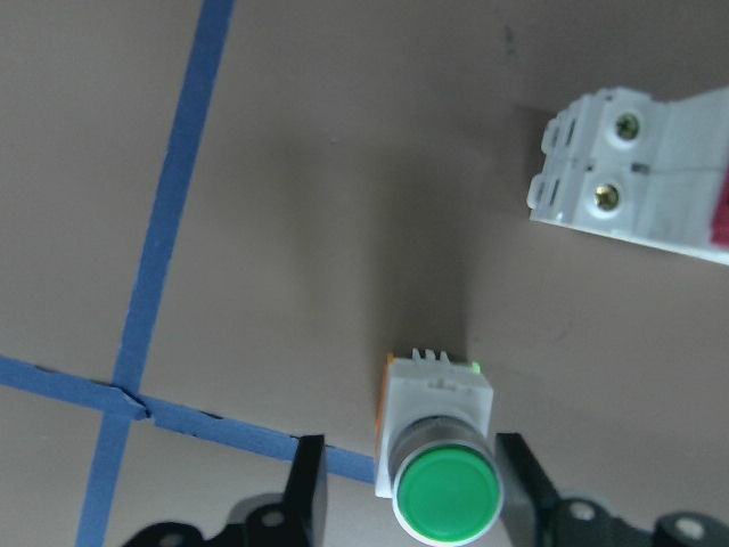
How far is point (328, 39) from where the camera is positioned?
0.167 meters

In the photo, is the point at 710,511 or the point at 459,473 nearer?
the point at 459,473

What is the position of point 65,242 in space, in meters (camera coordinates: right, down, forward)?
(-0.101, -0.009, 0.174)

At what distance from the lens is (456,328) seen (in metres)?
0.180

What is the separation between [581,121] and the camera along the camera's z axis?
141mm

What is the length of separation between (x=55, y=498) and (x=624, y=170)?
0.697ft

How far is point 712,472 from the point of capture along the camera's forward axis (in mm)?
189

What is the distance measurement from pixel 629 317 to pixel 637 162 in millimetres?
69

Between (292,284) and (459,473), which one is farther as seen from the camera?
(292,284)

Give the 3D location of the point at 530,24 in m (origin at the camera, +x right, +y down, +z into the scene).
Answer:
(0.051, -0.078, 0.167)

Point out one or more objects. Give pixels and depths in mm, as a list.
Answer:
- button [439, 455]: 122 mm
- white circuit breaker [638, 184]: 131 mm

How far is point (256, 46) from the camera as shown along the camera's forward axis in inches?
6.55

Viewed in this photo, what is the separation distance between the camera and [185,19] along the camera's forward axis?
16.5 cm

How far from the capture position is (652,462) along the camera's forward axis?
0.616 feet

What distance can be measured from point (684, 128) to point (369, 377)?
0.118 meters

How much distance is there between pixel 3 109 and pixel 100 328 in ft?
0.252

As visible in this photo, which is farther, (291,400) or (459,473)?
(291,400)

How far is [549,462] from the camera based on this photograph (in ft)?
0.614
